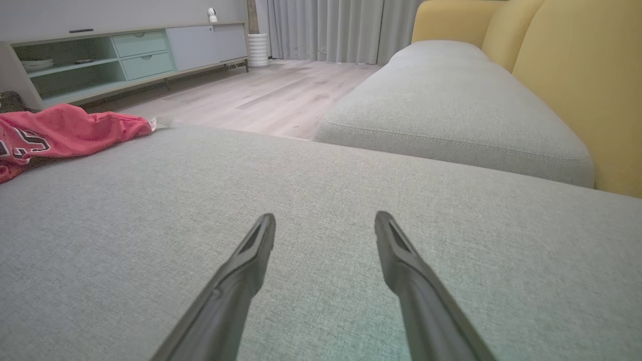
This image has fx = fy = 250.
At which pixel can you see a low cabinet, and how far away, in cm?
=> (126, 55), 168.7cm
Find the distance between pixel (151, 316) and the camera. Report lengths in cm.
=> 14.2
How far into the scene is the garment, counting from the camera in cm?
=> 32.0
